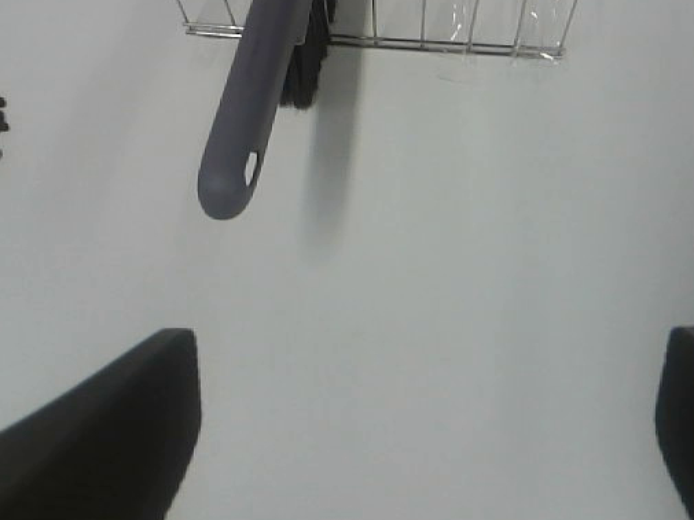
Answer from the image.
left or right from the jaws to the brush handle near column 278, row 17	Left.
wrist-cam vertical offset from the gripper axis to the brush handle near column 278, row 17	Up by 27 mm.
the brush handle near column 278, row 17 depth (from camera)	411 mm.
